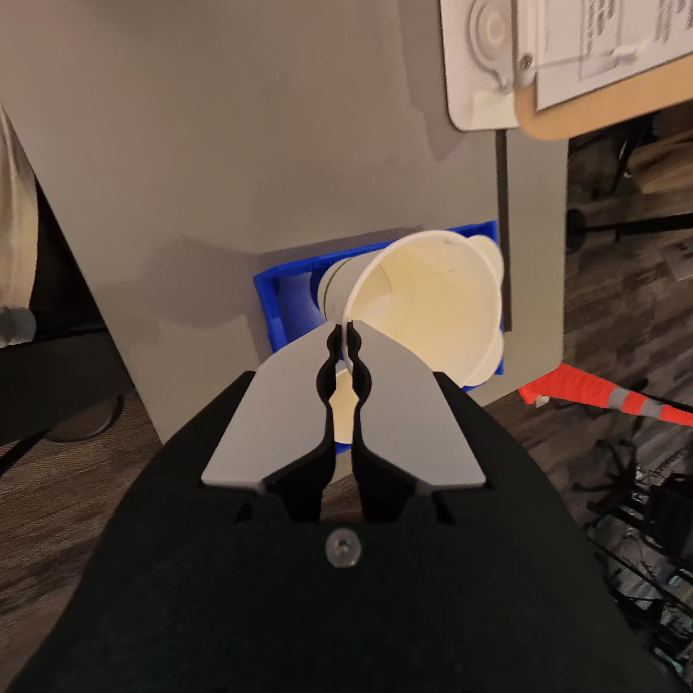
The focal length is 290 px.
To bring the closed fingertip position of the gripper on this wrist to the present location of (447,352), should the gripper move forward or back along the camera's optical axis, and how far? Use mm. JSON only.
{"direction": "forward", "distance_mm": 34}

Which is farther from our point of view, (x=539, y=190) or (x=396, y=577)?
(x=539, y=190)

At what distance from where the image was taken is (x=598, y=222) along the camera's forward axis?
176.5cm

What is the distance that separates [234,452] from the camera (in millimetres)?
69

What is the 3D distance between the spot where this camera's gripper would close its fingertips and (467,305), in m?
0.074

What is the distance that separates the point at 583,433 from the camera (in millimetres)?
2204

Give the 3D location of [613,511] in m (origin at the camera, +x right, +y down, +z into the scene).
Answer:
(2.353, 1.454, 2.566)

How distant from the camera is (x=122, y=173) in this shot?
0.929 feet

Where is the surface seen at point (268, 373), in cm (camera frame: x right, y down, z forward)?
(-2.5, 0.9, 9.4)

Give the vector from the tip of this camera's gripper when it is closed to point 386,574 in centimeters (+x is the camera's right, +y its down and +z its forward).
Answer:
(0.7, 4.6, -9.7)

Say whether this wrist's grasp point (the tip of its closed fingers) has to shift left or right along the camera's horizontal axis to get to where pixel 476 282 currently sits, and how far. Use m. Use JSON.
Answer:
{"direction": "right", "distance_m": 0.070}

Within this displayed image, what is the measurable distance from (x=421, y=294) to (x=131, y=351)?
0.311 meters

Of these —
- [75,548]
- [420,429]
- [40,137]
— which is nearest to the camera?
[420,429]

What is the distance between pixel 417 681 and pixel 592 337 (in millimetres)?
2570

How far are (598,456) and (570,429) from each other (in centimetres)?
57.5

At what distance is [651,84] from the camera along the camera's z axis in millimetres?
269

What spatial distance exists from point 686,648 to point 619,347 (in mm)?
2122

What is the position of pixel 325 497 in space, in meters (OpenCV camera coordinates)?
(-0.098, 0.705, 1.353)

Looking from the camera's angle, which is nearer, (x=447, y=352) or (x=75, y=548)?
(x=447, y=352)

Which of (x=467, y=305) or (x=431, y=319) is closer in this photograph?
(x=467, y=305)

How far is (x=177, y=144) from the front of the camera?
296 mm

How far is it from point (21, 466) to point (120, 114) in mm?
1137

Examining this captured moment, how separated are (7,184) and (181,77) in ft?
0.738

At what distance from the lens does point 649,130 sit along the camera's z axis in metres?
1.536

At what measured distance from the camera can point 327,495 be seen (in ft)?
4.452

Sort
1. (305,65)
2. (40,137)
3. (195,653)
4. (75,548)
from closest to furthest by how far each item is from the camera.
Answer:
(195,653), (40,137), (305,65), (75,548)

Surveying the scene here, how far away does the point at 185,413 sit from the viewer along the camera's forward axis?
0.351 m
